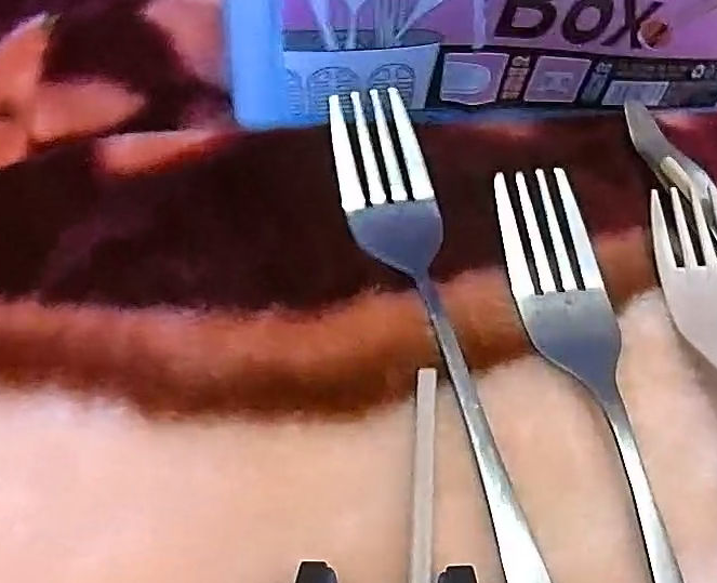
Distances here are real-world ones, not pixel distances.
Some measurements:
The segment joining point (56, 23) and point (594, 469) has a length of 9.9 inches.
Point (594, 469) appears at a camera distance of 5.2 inches.
The photo places point (56, 23) at a depth of 9.4 inches.
The photo places point (607, 268) at a depth of 6.5 inches.
